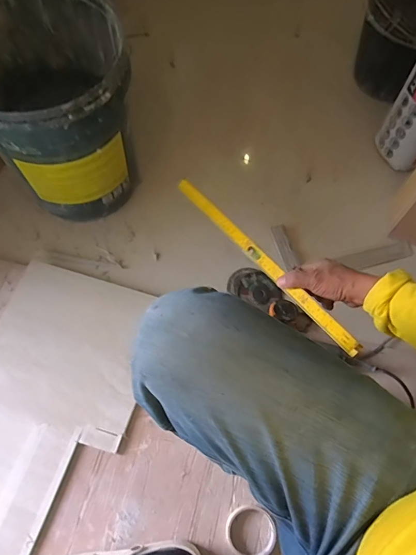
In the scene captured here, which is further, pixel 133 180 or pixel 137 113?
pixel 137 113

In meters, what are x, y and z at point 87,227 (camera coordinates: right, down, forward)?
(-0.283, -0.111, 0.926)

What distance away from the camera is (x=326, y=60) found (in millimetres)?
1138

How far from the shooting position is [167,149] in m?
1.13

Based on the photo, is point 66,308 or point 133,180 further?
point 133,180

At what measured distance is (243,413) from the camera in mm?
290

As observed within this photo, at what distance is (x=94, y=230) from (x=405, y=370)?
745mm

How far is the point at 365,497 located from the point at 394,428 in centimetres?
6.5

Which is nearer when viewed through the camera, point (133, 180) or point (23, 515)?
point (23, 515)

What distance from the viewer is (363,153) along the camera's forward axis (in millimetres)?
986

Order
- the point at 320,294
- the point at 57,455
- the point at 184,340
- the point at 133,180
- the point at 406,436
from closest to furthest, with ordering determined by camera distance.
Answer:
the point at 184,340
the point at 406,436
the point at 320,294
the point at 57,455
the point at 133,180

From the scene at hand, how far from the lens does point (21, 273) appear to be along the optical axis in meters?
0.84

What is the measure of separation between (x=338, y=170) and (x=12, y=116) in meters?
0.73

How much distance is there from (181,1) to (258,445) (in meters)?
1.37

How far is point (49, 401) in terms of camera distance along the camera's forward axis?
71.2 cm

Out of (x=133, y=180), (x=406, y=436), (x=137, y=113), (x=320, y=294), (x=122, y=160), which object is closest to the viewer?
(x=406, y=436)

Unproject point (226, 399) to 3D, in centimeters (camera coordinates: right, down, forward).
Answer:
(1.4, 9.5, 29.0)

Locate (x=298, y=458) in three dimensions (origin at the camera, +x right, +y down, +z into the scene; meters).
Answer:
(0.076, 0.150, 0.303)

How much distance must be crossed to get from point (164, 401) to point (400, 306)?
1.087ft

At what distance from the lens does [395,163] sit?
38.60 inches

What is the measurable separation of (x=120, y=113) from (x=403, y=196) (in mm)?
602

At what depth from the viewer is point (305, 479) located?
0.31 meters

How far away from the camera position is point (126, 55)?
0.71m
